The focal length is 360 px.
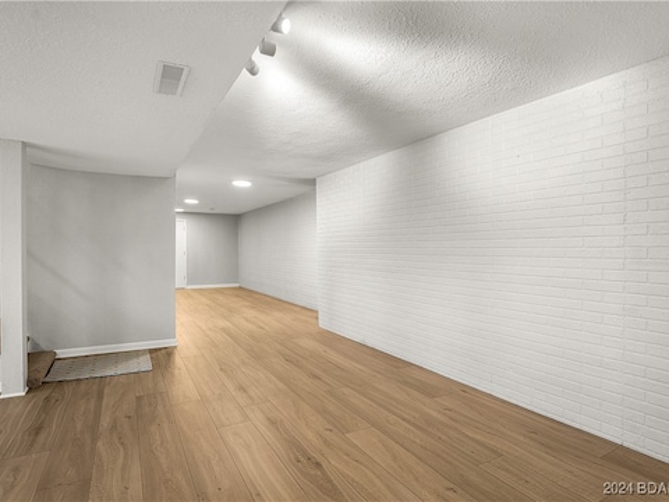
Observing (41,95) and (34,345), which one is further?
(34,345)

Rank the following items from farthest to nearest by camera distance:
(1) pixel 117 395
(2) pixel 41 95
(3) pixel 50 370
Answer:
1. (3) pixel 50 370
2. (1) pixel 117 395
3. (2) pixel 41 95

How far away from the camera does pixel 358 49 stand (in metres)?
2.13

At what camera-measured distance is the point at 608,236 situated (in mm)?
2492

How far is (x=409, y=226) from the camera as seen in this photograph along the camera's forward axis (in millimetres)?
4131

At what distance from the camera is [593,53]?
222cm

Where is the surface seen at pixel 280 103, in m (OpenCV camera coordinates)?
(-0.44, -1.20, 2.91)

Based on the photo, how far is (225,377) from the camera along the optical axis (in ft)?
11.4

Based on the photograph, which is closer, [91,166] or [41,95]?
[41,95]

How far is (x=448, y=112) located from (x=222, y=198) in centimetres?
624

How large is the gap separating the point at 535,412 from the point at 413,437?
3.77 feet

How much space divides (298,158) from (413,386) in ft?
9.94

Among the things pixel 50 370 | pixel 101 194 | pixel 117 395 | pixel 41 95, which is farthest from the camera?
pixel 101 194

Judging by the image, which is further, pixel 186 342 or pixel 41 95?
pixel 186 342

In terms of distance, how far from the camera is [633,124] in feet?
7.81

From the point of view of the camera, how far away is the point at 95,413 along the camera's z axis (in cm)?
268

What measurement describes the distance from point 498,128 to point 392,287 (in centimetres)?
208

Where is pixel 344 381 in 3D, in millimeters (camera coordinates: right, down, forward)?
(97, 1257, 3450)

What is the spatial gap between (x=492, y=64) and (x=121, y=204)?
4.27 m

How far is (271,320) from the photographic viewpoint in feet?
20.8

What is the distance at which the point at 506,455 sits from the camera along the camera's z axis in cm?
226

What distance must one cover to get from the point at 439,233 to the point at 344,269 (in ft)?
6.23

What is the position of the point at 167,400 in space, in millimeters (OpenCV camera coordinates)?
(-1389, 1247, 2934)
